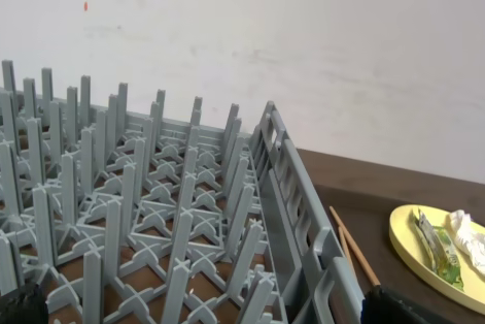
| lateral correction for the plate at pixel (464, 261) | Right |
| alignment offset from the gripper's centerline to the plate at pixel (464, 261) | 32 cm right and 19 cm down |
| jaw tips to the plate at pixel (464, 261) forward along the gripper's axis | 25 cm |
